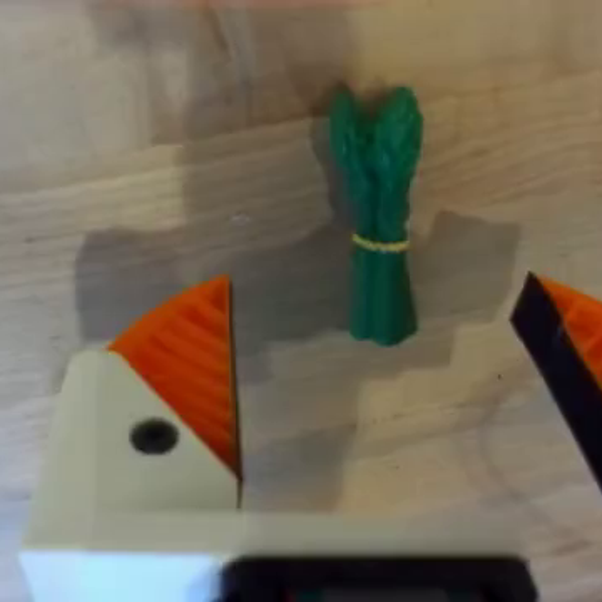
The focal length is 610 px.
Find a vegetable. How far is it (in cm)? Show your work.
Location: (373, 213)
Endpoints: (374, 101), (374, 341)
Size in pixels = 341 - 101 = 240 px
Physical size ≈ 9.3 cm
Depth = focal length · physical size / size in pixels = 610 · 9.3 / 240 = 23.6 cm
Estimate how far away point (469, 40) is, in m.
0.224
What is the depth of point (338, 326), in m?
0.263
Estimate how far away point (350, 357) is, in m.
0.270
